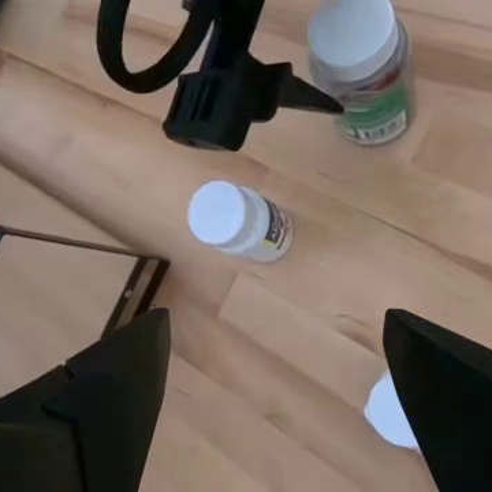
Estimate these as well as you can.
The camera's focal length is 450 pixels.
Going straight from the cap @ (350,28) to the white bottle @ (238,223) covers 13 cm.
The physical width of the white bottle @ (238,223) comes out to 5 cm.
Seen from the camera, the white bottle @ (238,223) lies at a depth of 29 cm.
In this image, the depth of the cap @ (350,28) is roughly 25 cm.
